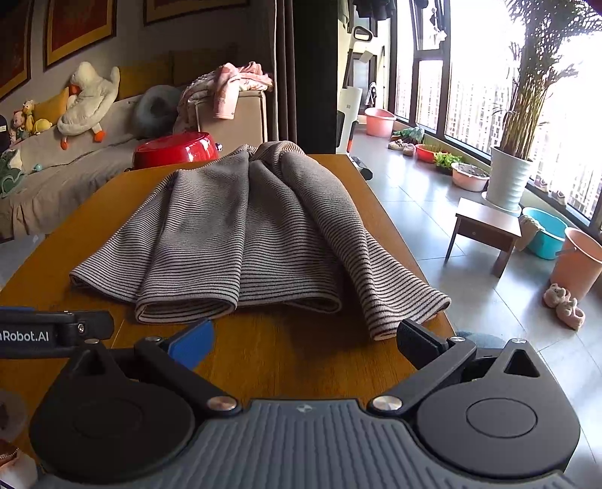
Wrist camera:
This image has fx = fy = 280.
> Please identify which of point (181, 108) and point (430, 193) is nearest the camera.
point (181, 108)
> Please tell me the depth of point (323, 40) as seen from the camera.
approx. 1122 millimeters
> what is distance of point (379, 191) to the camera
approx. 1763 millimeters
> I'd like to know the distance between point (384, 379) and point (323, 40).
approx. 1511 millimeters
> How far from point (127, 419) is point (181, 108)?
approx. 1138 millimeters
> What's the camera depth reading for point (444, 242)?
approx. 1288 millimeters
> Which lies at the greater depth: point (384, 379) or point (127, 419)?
point (384, 379)
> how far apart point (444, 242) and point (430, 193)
approx. 619 millimeters
